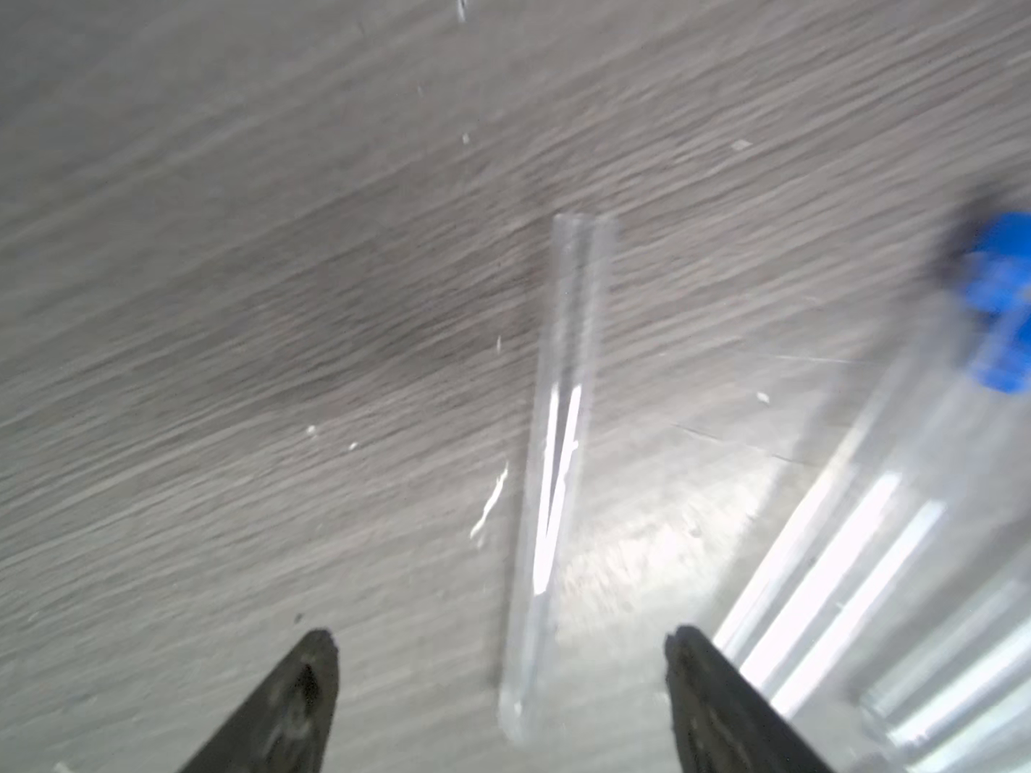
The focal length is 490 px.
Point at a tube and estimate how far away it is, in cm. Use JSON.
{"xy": [583, 234], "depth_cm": 13.1}
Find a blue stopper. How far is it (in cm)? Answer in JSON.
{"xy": [1027, 246], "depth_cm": 11.6}
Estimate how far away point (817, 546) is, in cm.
14.7
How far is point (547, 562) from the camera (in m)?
0.151
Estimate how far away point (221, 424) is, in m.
0.145
